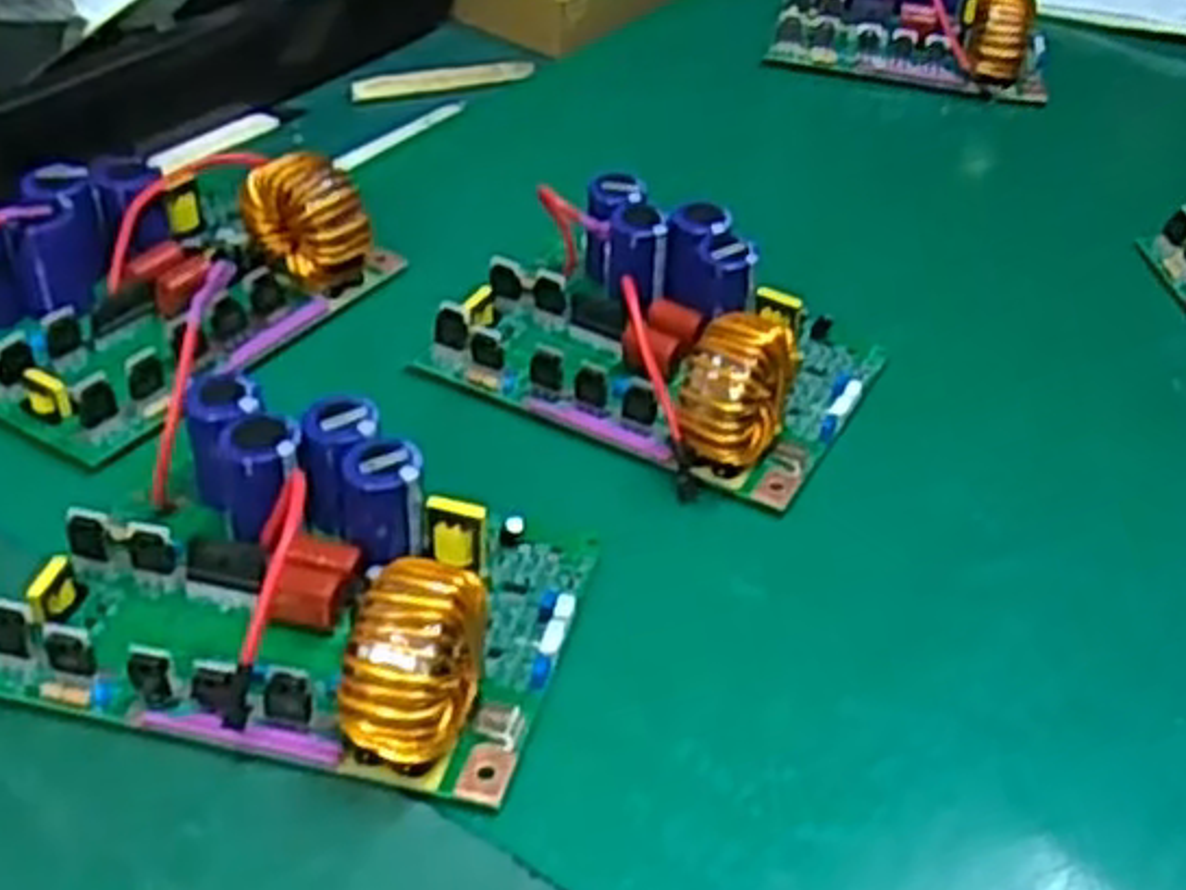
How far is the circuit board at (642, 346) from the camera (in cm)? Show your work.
Edge pixels: (494, 257), (853, 414)
True span ≈ 18.6 cm
Apparent span = √((853 − 494)² + (414 − 257)²) = 392 px
Focal length ≈ 1380 px
Distance = focal length × true span ÷ apparent span = 1380 × 18.6 ÷ 392 = 65.5 cm
